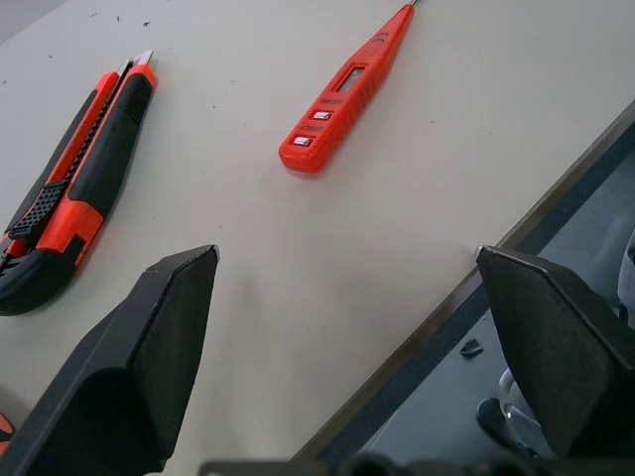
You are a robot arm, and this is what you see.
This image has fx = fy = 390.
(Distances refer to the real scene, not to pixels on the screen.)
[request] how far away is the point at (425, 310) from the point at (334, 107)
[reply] Around 76 millimetres.
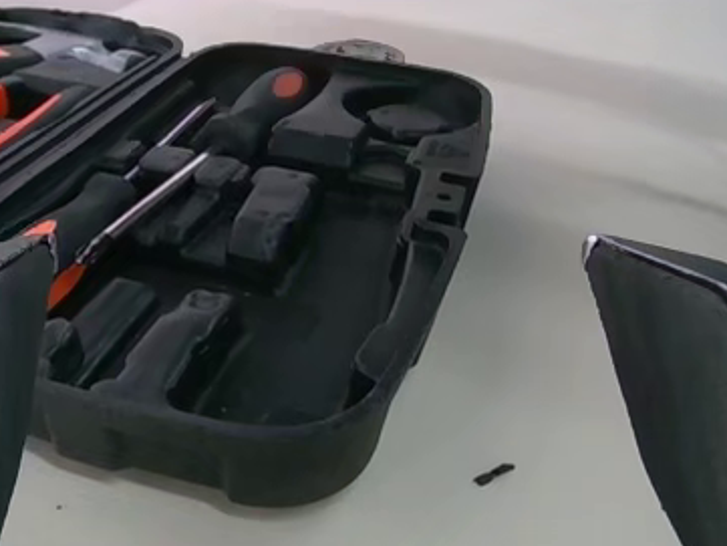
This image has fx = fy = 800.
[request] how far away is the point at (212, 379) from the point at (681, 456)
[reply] Around 139 millimetres.
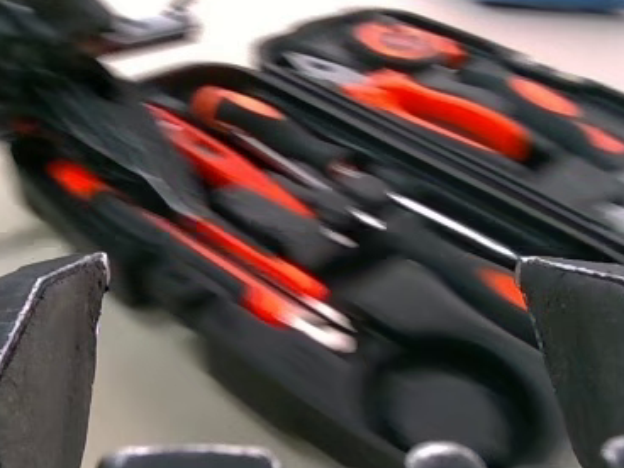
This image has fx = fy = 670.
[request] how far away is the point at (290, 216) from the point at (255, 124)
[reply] Around 69 millimetres.
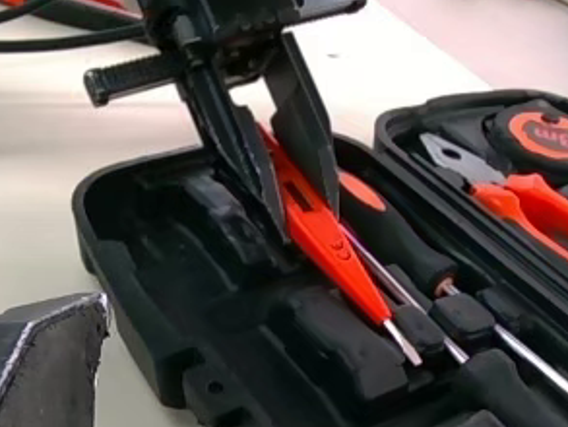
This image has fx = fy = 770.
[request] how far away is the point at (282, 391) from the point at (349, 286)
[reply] Around 46 millimetres.
